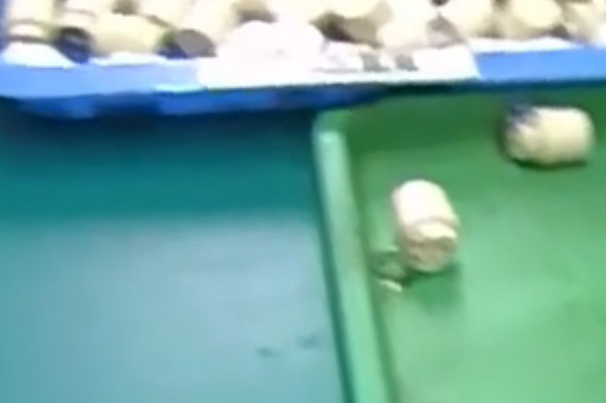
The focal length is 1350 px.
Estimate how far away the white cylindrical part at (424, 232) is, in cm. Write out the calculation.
Edge pixels: (424, 179), (424, 274)
Physical size ~ 3.3 cm
Size in pixels = 274 - 179 = 95 px
Distance = focal length * physical size / size in pixels = 1350 * 3.3 / 95 = 46.9 cm
